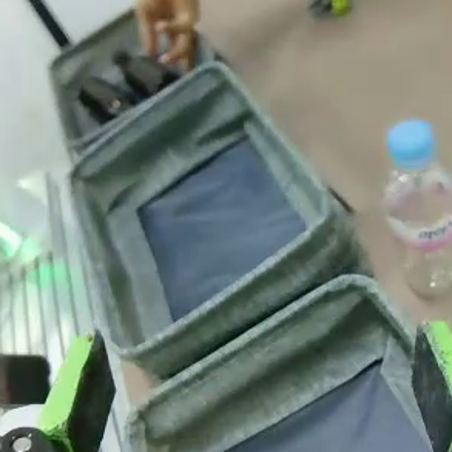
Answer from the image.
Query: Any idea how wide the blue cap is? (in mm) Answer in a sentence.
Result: The true width of the blue cap is 30 millimeters.
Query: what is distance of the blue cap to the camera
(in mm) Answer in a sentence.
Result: By my estimate, the blue cap is 348 millimeters from the camera.
